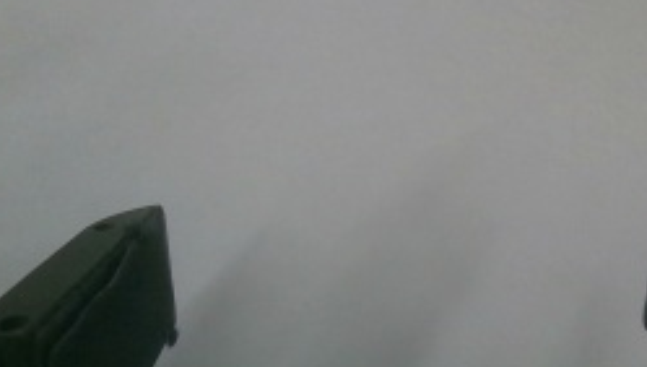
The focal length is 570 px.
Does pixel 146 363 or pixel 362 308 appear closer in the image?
pixel 146 363

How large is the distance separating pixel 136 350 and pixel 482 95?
121mm

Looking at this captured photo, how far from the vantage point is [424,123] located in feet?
0.51

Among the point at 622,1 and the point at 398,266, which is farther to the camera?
the point at 622,1

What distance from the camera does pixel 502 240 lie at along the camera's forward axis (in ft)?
0.48

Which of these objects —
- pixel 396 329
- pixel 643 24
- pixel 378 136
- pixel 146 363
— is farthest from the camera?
pixel 643 24

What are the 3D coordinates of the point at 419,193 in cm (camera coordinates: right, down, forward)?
(2.5, 0.3, 14.8)

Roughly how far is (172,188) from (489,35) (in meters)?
0.11

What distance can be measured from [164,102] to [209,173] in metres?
0.02

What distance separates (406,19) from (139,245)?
117mm

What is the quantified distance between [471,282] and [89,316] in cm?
9.6

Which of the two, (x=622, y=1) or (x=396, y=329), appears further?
(x=622, y=1)

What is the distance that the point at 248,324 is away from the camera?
128mm

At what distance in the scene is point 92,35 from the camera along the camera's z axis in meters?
0.15

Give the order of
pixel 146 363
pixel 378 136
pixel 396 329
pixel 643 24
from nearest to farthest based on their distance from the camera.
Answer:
pixel 146 363
pixel 396 329
pixel 378 136
pixel 643 24

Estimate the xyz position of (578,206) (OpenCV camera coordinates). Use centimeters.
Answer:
(7.1, 0.7, 15.4)

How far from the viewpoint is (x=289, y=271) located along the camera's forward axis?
0.441ft

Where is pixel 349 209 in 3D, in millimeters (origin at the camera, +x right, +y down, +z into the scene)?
(7, 7, 143)

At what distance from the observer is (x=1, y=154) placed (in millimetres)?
135

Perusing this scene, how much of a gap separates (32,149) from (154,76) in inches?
1.35

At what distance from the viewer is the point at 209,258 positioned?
5.23 inches

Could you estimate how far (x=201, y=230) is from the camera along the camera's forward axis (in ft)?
0.44

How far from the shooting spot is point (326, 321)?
0.13 metres
